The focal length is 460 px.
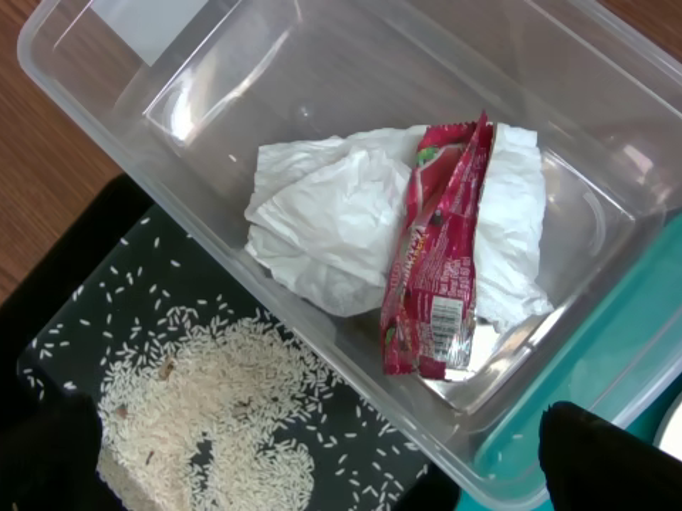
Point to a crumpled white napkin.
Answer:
(321, 212)

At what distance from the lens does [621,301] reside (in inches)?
10.79

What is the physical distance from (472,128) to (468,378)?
0.146 meters

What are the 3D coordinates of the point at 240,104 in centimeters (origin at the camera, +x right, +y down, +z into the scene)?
(-6.8, -10.2, 30.9)

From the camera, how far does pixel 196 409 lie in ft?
0.961

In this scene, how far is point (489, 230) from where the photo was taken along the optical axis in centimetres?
26.0

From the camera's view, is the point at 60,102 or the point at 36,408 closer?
the point at 60,102

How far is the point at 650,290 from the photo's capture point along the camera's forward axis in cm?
27.7

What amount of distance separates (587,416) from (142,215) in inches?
11.56

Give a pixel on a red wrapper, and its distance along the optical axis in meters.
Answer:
(435, 242), 0.233 meters

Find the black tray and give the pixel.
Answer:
(80, 284)

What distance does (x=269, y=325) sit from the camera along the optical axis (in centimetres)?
29.6

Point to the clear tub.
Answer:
[222,57]

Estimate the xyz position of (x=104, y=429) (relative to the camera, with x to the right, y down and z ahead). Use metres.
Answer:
(-0.158, 0.116, 0.299)

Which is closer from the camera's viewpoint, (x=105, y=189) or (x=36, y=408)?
(x=105, y=189)

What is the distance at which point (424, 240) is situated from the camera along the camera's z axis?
229mm

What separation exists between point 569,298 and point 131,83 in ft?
1.004

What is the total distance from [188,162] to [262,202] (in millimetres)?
103

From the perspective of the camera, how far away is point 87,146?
12.62 inches

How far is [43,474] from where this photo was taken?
0.245 feet

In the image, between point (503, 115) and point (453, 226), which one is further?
point (503, 115)
